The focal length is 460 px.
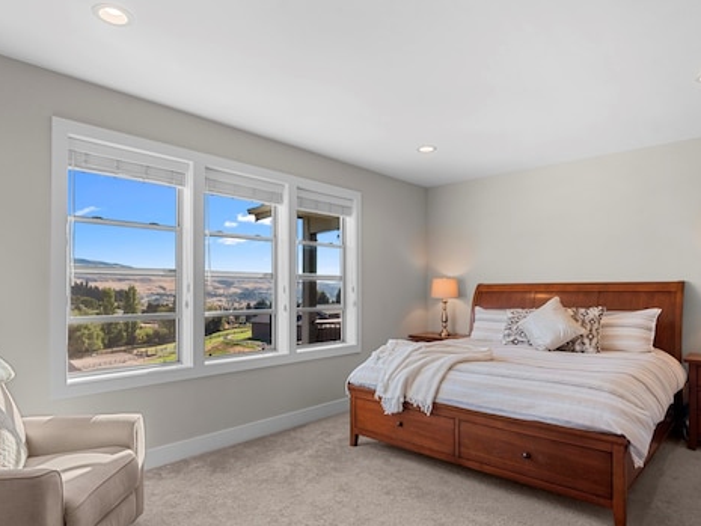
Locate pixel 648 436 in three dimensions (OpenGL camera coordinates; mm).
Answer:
(1598, -933, -2464)

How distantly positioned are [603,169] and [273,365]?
366 cm

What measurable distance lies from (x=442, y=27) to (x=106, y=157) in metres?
2.25

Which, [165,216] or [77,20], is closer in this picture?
[77,20]

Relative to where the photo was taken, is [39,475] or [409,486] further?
[409,486]

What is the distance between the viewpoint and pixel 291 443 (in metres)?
3.61

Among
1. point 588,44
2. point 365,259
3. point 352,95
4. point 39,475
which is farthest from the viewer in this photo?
point 365,259

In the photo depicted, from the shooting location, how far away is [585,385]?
2.62 meters

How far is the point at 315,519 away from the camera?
2.43 m

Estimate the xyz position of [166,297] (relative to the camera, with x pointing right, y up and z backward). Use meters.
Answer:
(-1.38, -0.26, -3.41)

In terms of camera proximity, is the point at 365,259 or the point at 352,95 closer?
the point at 352,95

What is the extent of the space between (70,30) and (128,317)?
5.79 ft

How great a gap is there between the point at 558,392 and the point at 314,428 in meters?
2.19

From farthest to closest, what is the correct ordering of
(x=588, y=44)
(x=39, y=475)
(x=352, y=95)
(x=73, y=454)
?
(x=352, y=95), (x=588, y=44), (x=73, y=454), (x=39, y=475)

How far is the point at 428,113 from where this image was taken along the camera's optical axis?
349 cm

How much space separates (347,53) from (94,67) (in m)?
1.50

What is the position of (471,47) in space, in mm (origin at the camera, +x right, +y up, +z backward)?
(648, 1160, -2548)

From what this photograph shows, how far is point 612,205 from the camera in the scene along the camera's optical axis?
4496mm

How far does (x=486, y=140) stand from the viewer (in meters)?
4.11

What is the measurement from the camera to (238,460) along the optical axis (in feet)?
10.7

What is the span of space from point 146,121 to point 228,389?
208 centimetres

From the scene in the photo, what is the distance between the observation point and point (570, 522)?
7.86 feet

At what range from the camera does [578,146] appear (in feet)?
14.1
